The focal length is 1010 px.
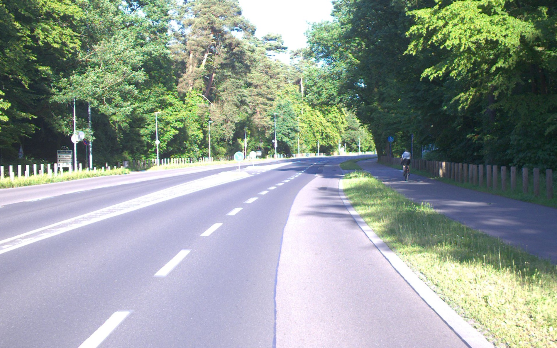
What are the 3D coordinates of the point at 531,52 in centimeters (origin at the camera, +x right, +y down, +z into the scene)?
(910, -433, 3620)

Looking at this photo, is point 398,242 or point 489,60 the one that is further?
point 489,60

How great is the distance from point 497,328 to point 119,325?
3235 millimetres

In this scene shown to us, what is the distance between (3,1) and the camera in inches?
2177

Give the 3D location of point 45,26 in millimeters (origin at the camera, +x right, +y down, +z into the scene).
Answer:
(-14128, -8864, 60800)

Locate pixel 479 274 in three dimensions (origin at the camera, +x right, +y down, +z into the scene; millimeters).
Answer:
(2423, 1208, 12108)

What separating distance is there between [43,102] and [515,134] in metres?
40.8

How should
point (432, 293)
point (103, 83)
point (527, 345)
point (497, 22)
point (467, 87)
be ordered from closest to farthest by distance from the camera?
1. point (527, 345)
2. point (432, 293)
3. point (497, 22)
4. point (467, 87)
5. point (103, 83)

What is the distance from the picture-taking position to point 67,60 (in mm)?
69292

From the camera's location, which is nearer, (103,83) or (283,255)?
(283,255)

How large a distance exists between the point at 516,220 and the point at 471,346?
13.1 meters

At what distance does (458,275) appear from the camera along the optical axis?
479 inches

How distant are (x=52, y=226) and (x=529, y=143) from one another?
24275mm

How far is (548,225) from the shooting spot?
1935 cm

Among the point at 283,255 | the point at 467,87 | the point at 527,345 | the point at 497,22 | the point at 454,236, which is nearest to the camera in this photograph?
the point at 527,345

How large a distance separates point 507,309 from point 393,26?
51.8 meters

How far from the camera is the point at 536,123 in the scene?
37498 mm

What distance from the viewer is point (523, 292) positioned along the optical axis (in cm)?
1047

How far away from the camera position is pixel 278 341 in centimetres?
792

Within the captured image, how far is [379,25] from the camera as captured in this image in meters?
58.0

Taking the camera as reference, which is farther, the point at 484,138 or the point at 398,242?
the point at 484,138

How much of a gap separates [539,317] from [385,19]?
47.0 metres

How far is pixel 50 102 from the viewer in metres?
71.5
